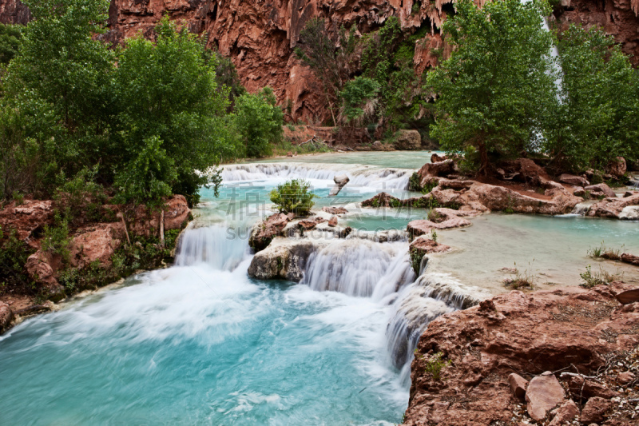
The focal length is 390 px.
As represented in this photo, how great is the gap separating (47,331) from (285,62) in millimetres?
44361

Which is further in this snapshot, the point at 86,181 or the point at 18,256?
the point at 86,181

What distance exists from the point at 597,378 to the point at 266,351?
4.45 m

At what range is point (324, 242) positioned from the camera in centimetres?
884

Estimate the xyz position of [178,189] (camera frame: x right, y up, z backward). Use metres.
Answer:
(-4.09, 0.70, -11.31)

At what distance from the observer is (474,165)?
1447 cm

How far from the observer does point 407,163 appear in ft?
75.4

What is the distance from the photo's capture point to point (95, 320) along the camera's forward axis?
23.1 feet

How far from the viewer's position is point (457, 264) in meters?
6.39

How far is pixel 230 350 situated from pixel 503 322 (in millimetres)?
4127

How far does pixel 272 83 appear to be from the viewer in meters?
46.7

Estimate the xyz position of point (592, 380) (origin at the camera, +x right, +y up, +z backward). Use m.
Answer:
(2.00, -1.23, -2.85)

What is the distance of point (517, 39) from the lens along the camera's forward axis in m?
12.5

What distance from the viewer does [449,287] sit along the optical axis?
5387 millimetres

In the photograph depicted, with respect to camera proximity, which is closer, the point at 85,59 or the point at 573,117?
the point at 85,59

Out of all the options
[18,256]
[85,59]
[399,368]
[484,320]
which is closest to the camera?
[484,320]

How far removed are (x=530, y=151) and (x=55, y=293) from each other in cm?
1565

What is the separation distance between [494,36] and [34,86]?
1294 cm

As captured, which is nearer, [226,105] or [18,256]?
[18,256]

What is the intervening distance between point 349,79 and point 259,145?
1741cm

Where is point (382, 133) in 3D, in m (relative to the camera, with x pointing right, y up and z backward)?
(5.93, 7.55, -36.81)

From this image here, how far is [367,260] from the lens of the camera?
8.16 meters

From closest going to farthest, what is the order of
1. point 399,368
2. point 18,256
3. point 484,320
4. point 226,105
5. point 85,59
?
point 484,320, point 399,368, point 18,256, point 85,59, point 226,105
